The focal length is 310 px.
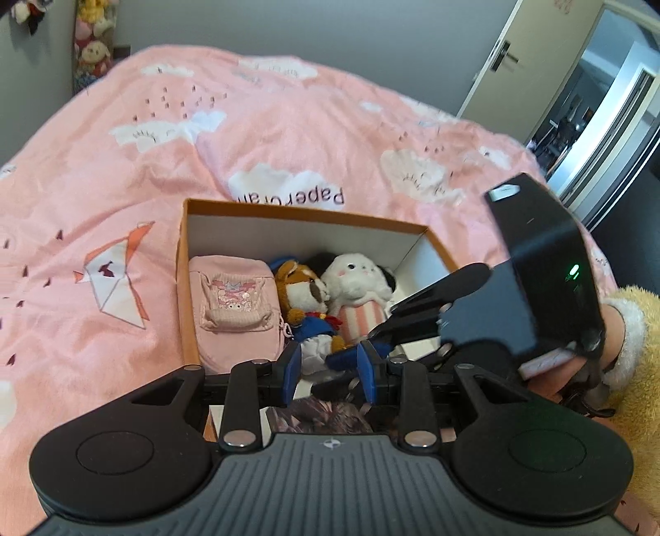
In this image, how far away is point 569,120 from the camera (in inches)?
111.02

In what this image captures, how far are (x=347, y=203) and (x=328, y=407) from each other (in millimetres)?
280

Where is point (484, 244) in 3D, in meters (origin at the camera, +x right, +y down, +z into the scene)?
(0.253, -0.053, 0.464)

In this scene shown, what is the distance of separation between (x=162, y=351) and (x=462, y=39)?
2.196 meters

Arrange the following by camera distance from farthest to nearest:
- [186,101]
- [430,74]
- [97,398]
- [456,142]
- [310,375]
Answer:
[430,74] → [456,142] → [186,101] → [310,375] → [97,398]

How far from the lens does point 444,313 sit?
18.9cm

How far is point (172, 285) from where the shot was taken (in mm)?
283

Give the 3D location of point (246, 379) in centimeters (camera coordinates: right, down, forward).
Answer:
(-2.7, 3.3, 9.1)

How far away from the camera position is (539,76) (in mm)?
1481

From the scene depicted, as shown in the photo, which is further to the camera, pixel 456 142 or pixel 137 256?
pixel 456 142

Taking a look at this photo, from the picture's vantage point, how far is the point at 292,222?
297mm

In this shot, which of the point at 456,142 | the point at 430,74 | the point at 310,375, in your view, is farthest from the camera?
the point at 430,74

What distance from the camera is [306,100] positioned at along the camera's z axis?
499 mm

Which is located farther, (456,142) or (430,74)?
(430,74)

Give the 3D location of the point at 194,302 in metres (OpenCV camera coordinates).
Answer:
(-0.114, 0.021, 0.240)

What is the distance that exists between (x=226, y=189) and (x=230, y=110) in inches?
7.07

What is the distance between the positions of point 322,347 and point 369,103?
0.809 m

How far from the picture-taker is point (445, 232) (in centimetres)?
45.7

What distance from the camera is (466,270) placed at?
20.8 cm

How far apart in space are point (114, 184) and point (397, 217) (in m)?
0.411

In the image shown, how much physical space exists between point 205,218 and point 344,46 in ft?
5.836

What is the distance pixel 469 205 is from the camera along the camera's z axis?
610mm

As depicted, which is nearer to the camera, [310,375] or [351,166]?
[310,375]
